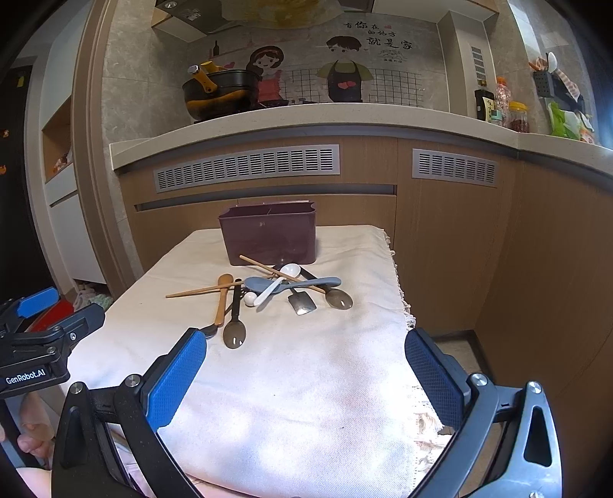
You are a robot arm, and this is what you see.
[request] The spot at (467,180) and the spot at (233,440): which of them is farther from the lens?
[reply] the spot at (467,180)
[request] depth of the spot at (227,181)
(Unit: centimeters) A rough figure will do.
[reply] approx. 61 centimetres
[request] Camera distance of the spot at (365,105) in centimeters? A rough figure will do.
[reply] approx. 45 centimetres
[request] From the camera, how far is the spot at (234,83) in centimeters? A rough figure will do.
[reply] approx. 62 centimetres
